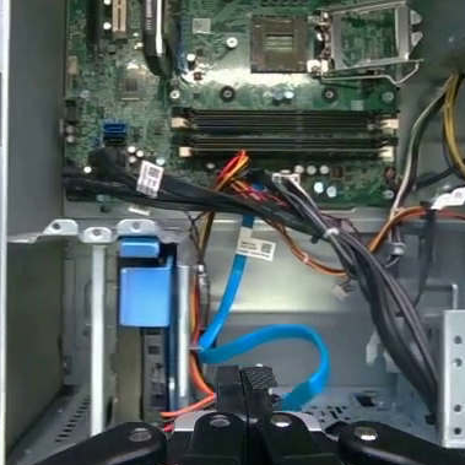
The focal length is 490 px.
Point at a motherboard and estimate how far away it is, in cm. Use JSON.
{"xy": [236, 25], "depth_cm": 36.3}
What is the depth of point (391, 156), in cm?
36.0
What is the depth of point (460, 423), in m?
0.213
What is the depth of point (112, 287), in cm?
23.0
